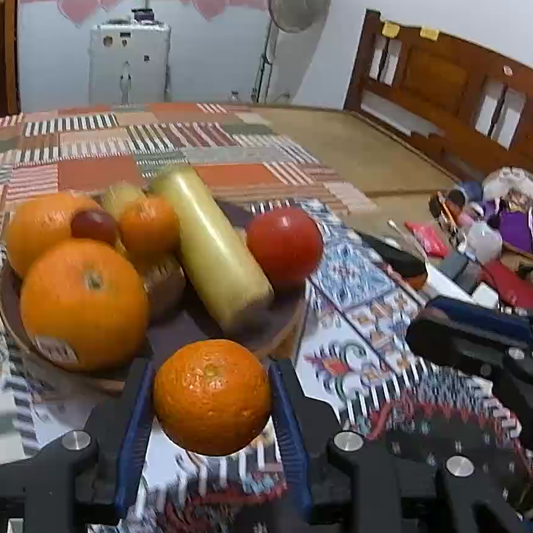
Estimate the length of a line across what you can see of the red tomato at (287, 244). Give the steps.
Actual size ≈ 4.4 cm
Edges: (267, 213), (308, 276)
Size in the image = sqrt((308 - 267)^2 + (276 - 213)^2) = 75 px
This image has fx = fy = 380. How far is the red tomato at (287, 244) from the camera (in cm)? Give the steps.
Depth = focal length * actual size / size in the image = 380 * 4.4 / 75 = 22.3 cm
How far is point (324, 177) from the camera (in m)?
0.907
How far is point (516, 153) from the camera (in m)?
0.903
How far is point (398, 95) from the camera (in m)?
1.307
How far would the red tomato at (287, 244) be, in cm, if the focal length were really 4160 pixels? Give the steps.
Depth = focal length * actual size / size in the image = 4160 * 4.4 / 75 = 244.1 cm
